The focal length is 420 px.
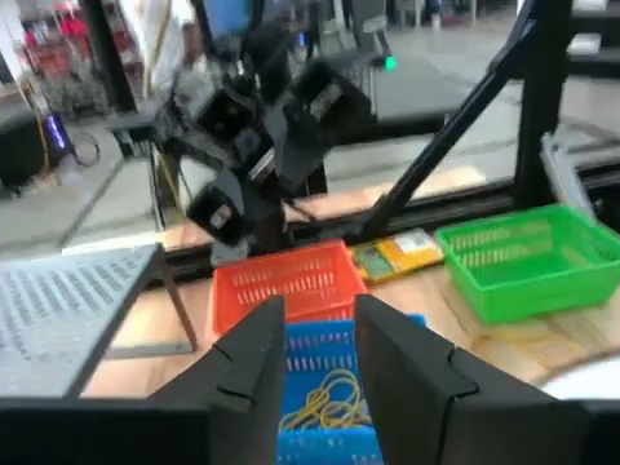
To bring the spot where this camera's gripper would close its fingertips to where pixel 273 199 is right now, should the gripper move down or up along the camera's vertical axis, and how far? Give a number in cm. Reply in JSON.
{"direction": "up", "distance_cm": 5.1}

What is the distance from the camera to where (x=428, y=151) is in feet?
1.738

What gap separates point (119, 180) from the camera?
3.627m

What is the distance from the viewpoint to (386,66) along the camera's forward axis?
4.085 ft

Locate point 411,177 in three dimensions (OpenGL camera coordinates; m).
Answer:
(0.127, 0.069, -0.538)

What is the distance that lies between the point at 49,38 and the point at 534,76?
5.174 meters

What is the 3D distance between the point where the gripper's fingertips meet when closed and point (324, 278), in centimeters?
39.5

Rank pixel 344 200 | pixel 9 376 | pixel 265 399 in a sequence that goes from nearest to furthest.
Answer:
pixel 265 399, pixel 9 376, pixel 344 200

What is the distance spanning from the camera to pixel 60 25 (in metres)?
4.265

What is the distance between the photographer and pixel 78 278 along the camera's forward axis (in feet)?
1.162

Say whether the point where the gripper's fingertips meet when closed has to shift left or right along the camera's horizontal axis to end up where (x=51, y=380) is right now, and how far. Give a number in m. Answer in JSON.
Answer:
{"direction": "left", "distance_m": 0.167}

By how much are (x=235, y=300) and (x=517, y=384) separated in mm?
444

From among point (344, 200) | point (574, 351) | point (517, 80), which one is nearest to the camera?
point (574, 351)

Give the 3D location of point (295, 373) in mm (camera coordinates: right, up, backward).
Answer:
(-15, -135, -397)

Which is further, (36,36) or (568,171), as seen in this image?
(36,36)

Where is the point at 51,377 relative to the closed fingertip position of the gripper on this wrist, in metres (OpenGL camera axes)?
(-0.168, -0.072, -0.143)

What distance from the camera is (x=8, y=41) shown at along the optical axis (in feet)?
13.212

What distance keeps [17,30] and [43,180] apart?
5.234 feet

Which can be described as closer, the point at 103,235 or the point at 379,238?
the point at 379,238

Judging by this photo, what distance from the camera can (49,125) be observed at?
4141 millimetres

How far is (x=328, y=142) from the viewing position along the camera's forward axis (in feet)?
1.154

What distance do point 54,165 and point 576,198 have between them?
4.725 m

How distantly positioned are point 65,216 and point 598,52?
3415 mm

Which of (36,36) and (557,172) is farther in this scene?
(36,36)

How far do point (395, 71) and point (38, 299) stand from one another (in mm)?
1084

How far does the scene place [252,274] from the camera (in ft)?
1.598

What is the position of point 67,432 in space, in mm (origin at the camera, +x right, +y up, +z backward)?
(-21, -17, -34)
